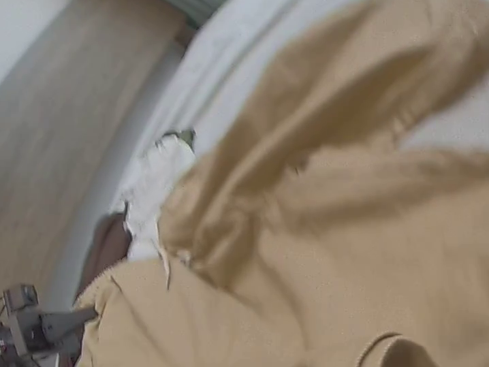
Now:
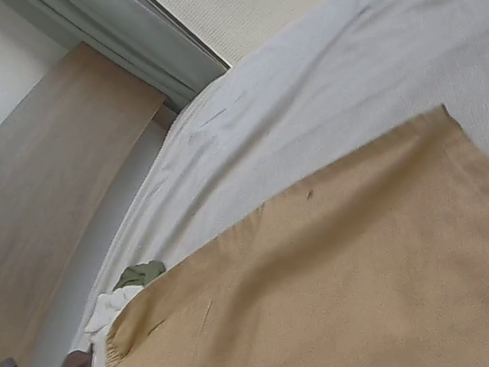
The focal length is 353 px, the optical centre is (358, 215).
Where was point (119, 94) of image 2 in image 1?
[143, 12]
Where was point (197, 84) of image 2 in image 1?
[216, 1]
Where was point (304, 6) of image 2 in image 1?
out of view
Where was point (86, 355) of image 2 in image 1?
[120, 213]
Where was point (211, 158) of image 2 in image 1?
[235, 47]
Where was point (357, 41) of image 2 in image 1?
out of view
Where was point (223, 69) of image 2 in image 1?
out of view
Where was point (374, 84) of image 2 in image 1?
out of view
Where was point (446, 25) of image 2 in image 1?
out of view
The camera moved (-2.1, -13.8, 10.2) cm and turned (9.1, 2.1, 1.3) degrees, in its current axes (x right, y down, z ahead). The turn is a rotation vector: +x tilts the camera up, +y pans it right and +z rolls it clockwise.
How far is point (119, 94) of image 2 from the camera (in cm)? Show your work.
In image 1: (143, 12)
Lens distortion: too large to triangulate
Depth by eye ≈ 105.8 cm
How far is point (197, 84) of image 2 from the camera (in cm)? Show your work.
In image 1: (216, 1)
Lens distortion: too large to triangulate
Depth by eye ≈ 115.4 cm
